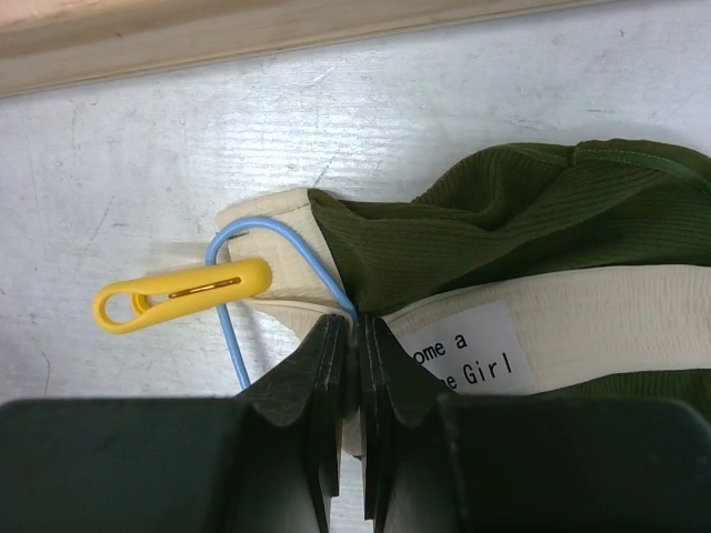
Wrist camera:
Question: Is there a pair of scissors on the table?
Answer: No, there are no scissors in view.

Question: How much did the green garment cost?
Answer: I can't tell its price from the photo.

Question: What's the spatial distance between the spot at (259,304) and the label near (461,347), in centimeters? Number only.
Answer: 7.2

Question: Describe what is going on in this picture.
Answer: A dark gripper is closed around some fabric lying on a scuffed, pale surface. The fabric is dark green and cream, and a yellow plastic piece and a thin blue loop lie by its left end. A strip of light wood runs along the top edge.

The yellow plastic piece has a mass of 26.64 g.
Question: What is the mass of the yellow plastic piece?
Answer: 26.64 g

